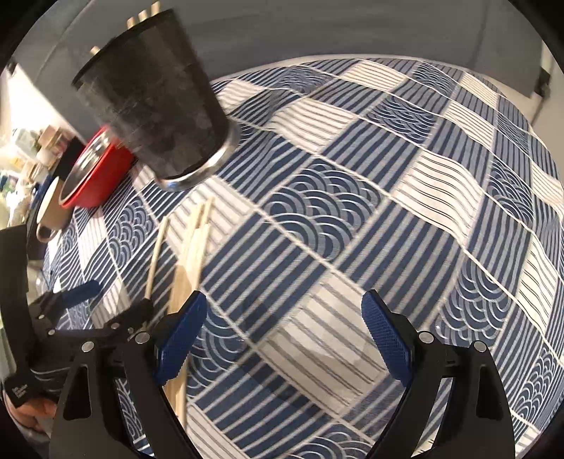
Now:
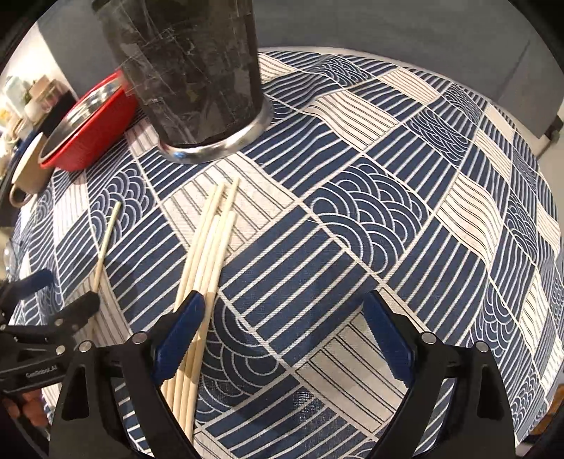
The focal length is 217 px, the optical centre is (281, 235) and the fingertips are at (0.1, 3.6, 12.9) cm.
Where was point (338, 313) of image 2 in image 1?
[292, 298]
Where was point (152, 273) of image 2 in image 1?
[154, 280]
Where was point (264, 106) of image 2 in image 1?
[232, 130]
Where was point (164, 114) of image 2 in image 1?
[148, 157]
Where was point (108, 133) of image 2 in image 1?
[116, 172]
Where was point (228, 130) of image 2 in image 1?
[203, 157]
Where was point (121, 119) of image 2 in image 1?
[125, 160]
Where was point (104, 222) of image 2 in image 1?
[119, 245]
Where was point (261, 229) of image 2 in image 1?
[227, 235]
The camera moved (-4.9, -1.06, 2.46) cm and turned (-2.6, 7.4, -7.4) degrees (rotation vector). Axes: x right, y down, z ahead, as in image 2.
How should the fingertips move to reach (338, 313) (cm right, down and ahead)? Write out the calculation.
In image 1: (292, 298)
Lens distortion: small
Corrected for the turn = (292, 298) rotated by (2.6, -7.4, 7.4) degrees = (257, 287)
Disparity in x = 257 - 338 = -81 px
Pixels from centre = 257 - 281 = -24 px
Depth = (focal length * move right - pixels from centre * move ahead) / disparity = (217 * (-4.9) - (-24) * 2.46) / (-81) = (-1063.3 - (-59.04)) / (-81) = -1004.26 / (-81) = 12.4 cm
Right of the camera: about 3.5 cm
Down from the camera: about 4.7 cm
Offset = (right, down, depth) - fingertips = (3.5, 4.7, 12.4) - (0.1, 3.6, 12.9) = (3.4, 1.1, -0.5) cm
Is that point where the fingertips would close? maybe
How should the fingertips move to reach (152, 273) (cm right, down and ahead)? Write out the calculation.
In image 1: (154, 280)
Lens distortion: too large to triangulate
Depth by eye: about 13.0 cm
Right of the camera: about -8.9 cm
Down from the camera: about 2.6 cm
Offset = (right, down, depth) - fingertips = (-8.9, 2.6, 13.0) - (0.1, 3.6, 12.9) = (-9.0, -1.0, 0.1) cm
Is that point where the fingertips would close? no
